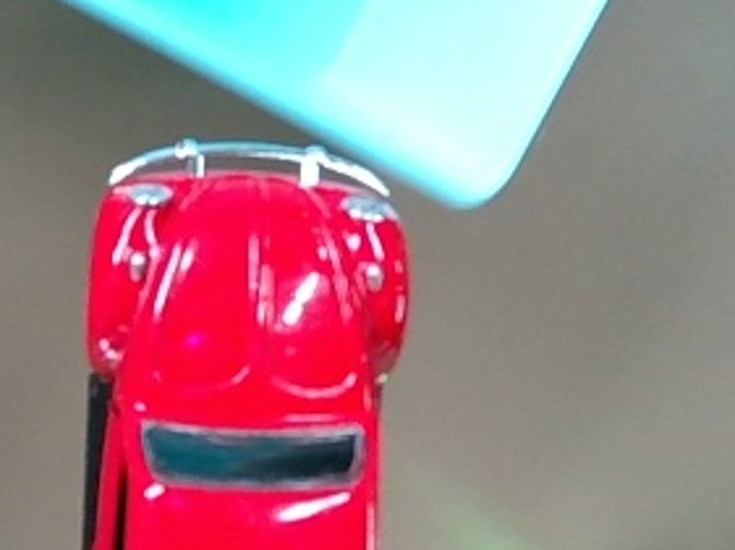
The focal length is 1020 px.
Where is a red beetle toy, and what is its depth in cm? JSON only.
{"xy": [247, 292], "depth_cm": 13.3}
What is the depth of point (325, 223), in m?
0.14
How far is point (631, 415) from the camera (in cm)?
58.5
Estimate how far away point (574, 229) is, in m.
0.50
